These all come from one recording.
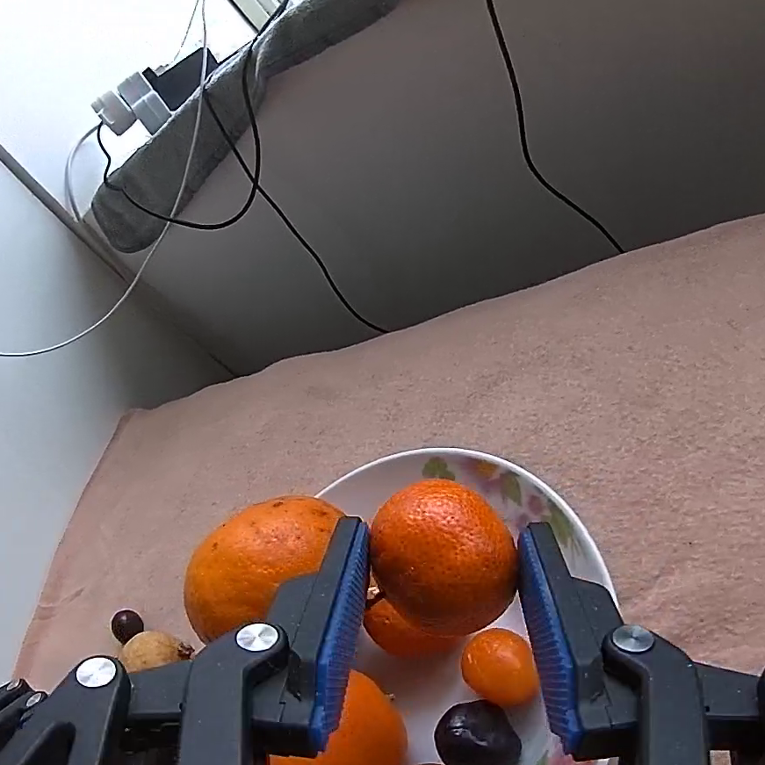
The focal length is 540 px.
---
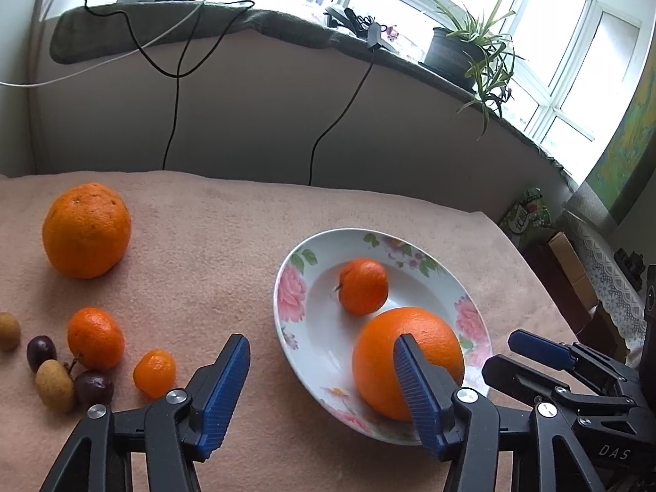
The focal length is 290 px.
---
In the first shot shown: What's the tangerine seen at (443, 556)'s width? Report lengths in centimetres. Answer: The tangerine seen at (443, 556) is roughly 3.0 cm across.
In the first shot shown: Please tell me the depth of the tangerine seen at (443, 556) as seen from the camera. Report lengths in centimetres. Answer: From where the picture was taken, the tangerine seen at (443, 556) is about 10.7 cm away.
